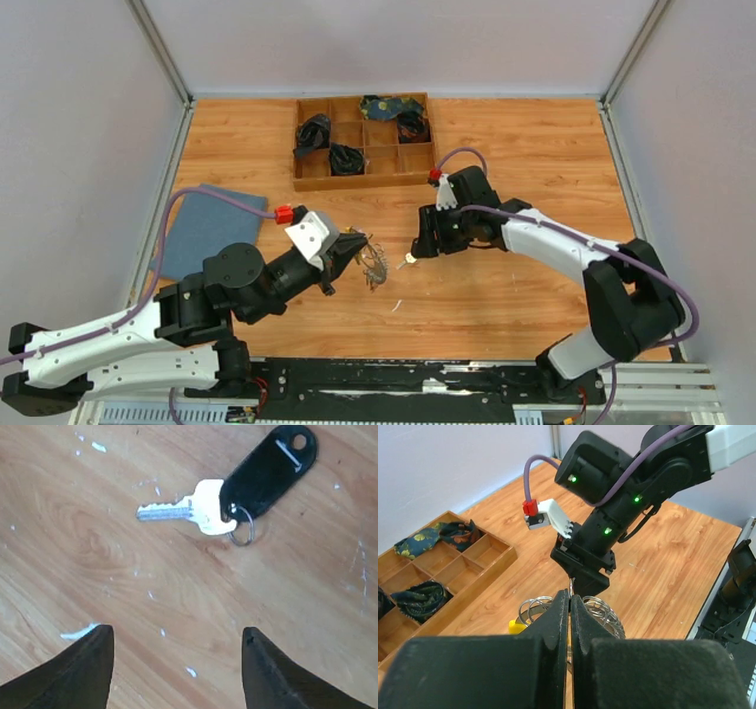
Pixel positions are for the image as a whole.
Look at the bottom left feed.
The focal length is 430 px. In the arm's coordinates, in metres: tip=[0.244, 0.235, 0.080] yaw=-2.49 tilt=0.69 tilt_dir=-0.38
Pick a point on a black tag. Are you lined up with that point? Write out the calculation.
Black tag: at (270, 465)
Where the gripper would land if it went straight down: (235, 585)
Offset right in the image ≈ 0.015 m
Offset up in the image ≈ 0.055 m
Image right, in the arm's axes = (cos(yaw), sin(yaw)) = (cos(-2.49), sin(-2.49)) = (-0.795, -0.606)
Image up, in the arm's axes = (-sin(yaw), cos(yaw)) = (0.606, -0.795)
Move = offset right × image right + offset up × image up = 0.015 × (-0.795, -0.606) + 0.055 × (0.606, -0.795) = (0.021, -0.053) m
New position = tip + move = (0.244, 0.235) + (0.021, -0.053) = (0.265, 0.182) m
Length of the move = √(0.021² + (-0.053)²) = 0.057 m
Lined up (within 0.02 m)? 0.057 ≥ 0.02, so no
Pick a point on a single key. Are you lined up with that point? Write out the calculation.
Single key: at (182, 511)
Where the gripper would land if it went straight down: (235, 585)
Offset right in the image ≈ -0.027 m
Offset up in the image ≈ 0.033 m
Image right, in the arm's axes = (cos(yaw), sin(yaw)) = (cos(-2.49), sin(-2.49)) = (-0.795, -0.606)
Image up, in the arm's axes = (-sin(yaw), cos(yaw)) = (0.606, -0.795)
Move = offset right × image right + offset up × image up = -0.027 × (-0.795, -0.606) + 0.033 × (0.606, -0.795) = (0.041, -0.010) m
New position = tip + move = (0.244, 0.235) + (0.041, -0.010) = (0.285, 0.225) m
Length of the move = √(0.041² + (-0.010)²) = 0.042 m
Lined up (within 0.02 m)? 0.042 ≥ 0.02, so no
